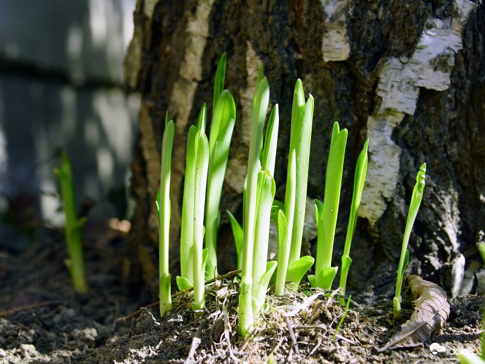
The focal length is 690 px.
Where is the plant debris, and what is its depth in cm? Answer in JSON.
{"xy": [422, 313], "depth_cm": 40.0}
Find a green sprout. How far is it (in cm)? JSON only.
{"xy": [253, 205], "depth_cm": 36.1}
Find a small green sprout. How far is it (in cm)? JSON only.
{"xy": [217, 159], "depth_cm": 41.8}
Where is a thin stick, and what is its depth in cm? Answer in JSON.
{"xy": [173, 296], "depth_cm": 43.0}
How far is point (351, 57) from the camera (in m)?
0.450
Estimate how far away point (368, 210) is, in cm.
45.5
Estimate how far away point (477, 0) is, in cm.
44.1
